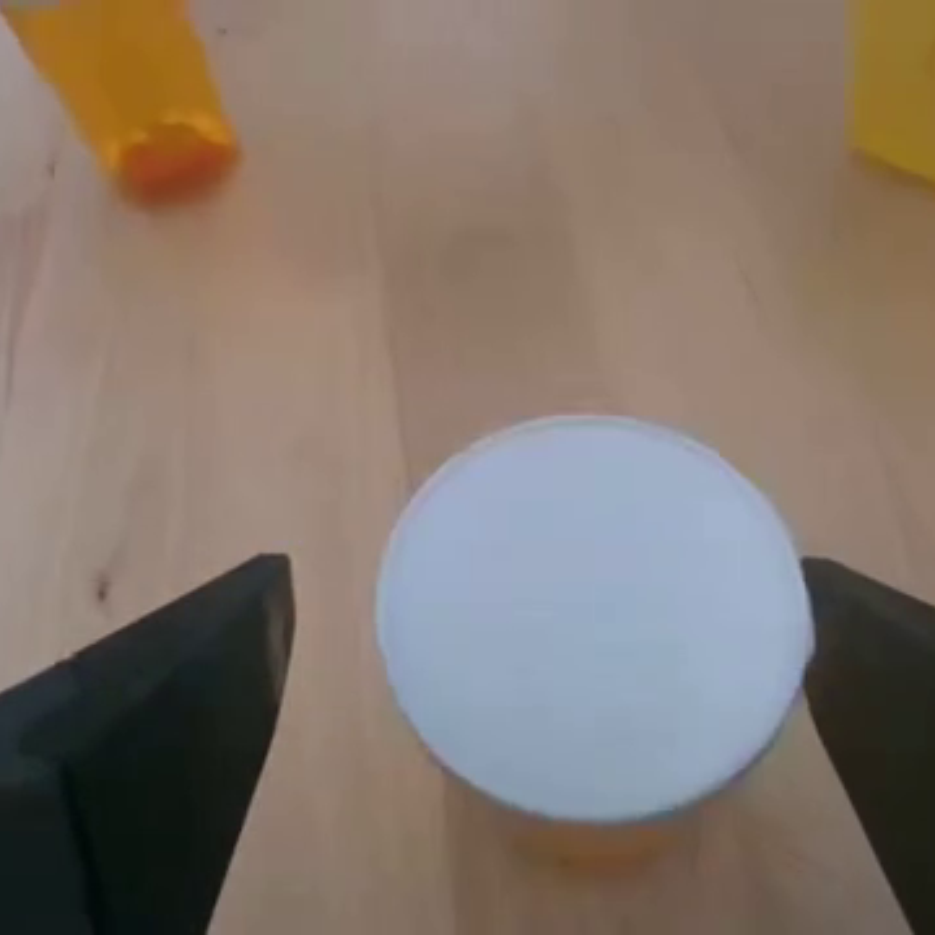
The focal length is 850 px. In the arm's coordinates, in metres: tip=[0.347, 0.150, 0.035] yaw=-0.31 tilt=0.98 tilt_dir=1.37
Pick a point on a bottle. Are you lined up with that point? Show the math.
Bottle: pixel (115, 50)
Going straight down, the gripper lands at: (547, 608)
Offset right in the image ~ -0.095 m
Offset up in the image ~ 0.150 m
Image right, in the arm's axes = (cos(yaw), sin(yaw)) = (cos(-0.31), sin(-0.31)) = (0.952, -0.305)
Image up, in the arm's axes = (-sin(yaw), cos(yaw)) = (0.305, 0.952)
Move = offset right * image right + offset up * image up = -0.095 * (0.952, -0.305) + 0.150 * (0.305, 0.952) = (-0.045, 0.172) m
Target = tip + move = (0.347, 0.150) + (-0.045, 0.172) = (0.302, 0.322) m
Distance to move = sqrt((-0.045)**2 + 0.172**2) = 0.178 m
Lined up (within 0.02 m)? 0.178 >= 0.02, so no
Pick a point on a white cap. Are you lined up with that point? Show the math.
White cap: pixel (593, 606)
Going straight down, the gripper lands at: (547, 608)
Offset right in the image ~ 0.006 m
Offset up in the image ~ -0.008 m
Image right, in the arm's axes = (cos(yaw), sin(yaw)) = (cos(-0.31), sin(-0.31)) = (0.952, -0.305)
Image up, in the arm's axes = (-sin(yaw), cos(yaw)) = (0.305, 0.952)
Move = offset right * image right + offset up * image up = 0.006 * (0.952, -0.305) + (-0.008) * (0.305, 0.952) = (0.003, -0.009) m
Target = tip + move = (0.347, 0.150) + (0.003, -0.009) = (0.350, 0.141) m
Distance to move = sqrt(0.003**2 + (-0.009)**2) = 0.009 m
Lined up (within 0.02 m)? 0.009 < 0.02, so yes
